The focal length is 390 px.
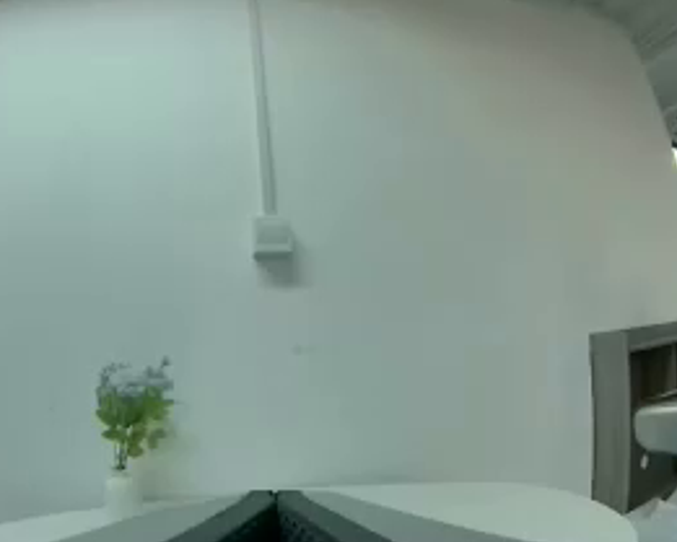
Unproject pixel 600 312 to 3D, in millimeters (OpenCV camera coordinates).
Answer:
(858, 121, 1200)

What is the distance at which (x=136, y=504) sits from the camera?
53.9cm

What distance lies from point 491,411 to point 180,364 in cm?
79.3

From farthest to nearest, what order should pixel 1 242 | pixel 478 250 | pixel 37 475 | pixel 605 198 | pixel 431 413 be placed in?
1. pixel 605 198
2. pixel 478 250
3. pixel 431 413
4. pixel 1 242
5. pixel 37 475

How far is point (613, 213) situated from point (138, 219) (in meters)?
1.539

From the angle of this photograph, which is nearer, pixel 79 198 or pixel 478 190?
pixel 79 198

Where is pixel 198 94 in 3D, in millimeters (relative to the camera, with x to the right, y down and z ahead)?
(-338, -453, 906)

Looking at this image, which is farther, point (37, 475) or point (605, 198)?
point (605, 198)

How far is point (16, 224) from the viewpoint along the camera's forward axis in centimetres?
69.8

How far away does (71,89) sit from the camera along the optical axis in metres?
0.801

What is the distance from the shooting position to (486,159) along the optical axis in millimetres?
1158

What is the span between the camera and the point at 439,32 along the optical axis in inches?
48.45

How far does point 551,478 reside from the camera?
1.019 metres

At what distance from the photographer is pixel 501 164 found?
117.5 centimetres

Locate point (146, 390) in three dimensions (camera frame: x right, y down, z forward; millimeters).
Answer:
(-328, 207, 603)

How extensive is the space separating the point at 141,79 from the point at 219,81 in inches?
7.88

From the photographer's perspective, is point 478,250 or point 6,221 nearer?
point 6,221

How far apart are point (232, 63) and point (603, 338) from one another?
134.2 centimetres

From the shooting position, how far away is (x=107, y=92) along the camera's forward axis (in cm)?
83.1

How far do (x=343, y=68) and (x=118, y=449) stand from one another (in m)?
1.092

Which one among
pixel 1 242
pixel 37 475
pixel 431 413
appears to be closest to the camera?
pixel 37 475

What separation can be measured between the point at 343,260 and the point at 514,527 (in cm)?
64.4

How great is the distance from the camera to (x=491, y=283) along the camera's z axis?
1.066m
